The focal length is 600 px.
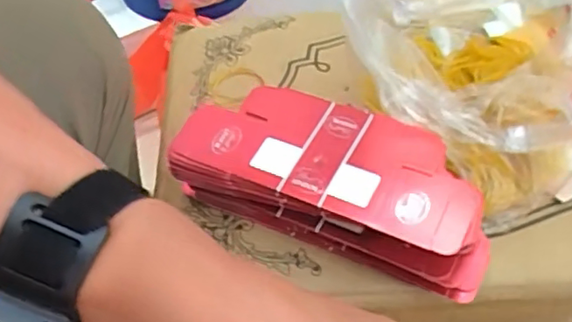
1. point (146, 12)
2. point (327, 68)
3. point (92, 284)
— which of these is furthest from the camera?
point (146, 12)

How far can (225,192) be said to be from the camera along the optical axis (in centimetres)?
38.3

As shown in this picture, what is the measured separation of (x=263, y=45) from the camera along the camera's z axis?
512mm

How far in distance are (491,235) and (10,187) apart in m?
0.287

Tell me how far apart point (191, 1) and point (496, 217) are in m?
0.539

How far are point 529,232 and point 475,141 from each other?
7.2 centimetres

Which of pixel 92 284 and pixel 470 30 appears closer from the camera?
pixel 92 284

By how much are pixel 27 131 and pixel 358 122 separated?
204 millimetres

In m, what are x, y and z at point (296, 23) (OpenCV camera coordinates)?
(0.010, -0.122, 0.534)

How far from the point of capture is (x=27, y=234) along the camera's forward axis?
0.222 m

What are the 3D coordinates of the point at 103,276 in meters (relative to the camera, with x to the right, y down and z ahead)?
(-0.067, 0.042, 0.222)

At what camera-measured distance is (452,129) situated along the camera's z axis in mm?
367

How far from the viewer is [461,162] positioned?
0.385m

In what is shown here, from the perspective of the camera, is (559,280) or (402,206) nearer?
(402,206)

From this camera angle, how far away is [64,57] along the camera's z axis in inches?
13.90

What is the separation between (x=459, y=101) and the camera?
0.382 metres

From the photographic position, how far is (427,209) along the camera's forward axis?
0.334m

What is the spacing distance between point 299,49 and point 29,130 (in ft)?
0.970

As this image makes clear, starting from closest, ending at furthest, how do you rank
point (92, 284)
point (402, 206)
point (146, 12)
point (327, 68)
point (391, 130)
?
point (92, 284)
point (402, 206)
point (391, 130)
point (327, 68)
point (146, 12)

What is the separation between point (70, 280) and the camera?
222mm

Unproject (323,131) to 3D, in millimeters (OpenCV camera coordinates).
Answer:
(23, -18, 381)

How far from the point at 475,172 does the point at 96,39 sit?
0.244m

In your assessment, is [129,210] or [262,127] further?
[262,127]
